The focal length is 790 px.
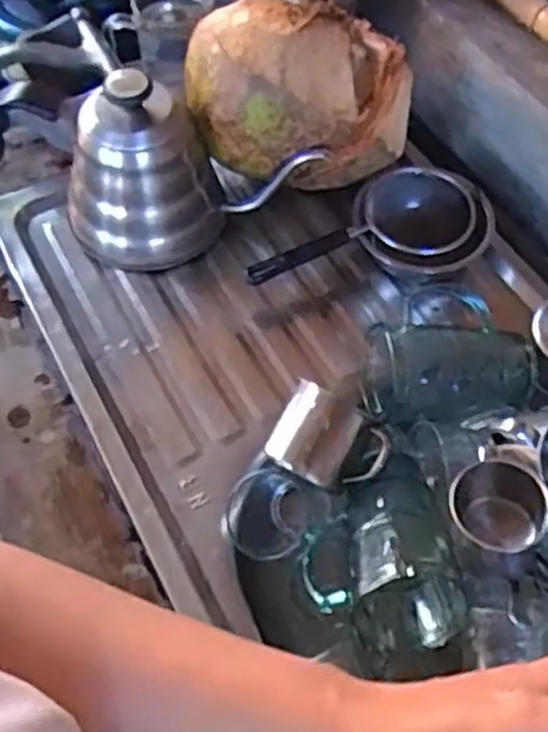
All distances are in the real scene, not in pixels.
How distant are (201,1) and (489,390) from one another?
0.469m

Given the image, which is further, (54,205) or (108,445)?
(54,205)

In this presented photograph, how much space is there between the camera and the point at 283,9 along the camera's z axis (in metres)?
0.632

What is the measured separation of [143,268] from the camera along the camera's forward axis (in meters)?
0.710

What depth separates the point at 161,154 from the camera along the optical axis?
0.627 metres

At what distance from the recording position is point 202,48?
2.100ft

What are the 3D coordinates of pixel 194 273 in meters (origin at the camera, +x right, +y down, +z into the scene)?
(-0.071, -0.086, 0.726)

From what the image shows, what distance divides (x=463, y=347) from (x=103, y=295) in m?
0.316

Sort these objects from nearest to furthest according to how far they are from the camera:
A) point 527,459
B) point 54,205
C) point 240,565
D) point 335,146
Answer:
point 527,459 → point 240,565 → point 335,146 → point 54,205

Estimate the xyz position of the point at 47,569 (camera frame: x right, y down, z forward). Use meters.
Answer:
(-0.106, 0.094, 0.399)

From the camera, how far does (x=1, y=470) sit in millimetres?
606

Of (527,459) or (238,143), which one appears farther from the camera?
(238,143)

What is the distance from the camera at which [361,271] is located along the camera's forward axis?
2.455ft

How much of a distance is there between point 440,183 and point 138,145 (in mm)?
272

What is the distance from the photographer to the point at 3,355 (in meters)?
0.670

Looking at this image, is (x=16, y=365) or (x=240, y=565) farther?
(x=16, y=365)

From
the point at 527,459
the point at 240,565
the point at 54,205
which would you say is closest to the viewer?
the point at 527,459

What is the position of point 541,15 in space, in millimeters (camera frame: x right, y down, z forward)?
(255, -335, 705)

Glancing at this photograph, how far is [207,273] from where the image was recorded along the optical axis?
0.730 meters

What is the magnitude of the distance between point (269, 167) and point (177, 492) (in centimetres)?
29.0

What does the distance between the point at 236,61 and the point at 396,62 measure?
154 mm

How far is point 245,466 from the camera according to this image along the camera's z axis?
616 millimetres

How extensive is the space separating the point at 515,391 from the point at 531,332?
0.050 metres
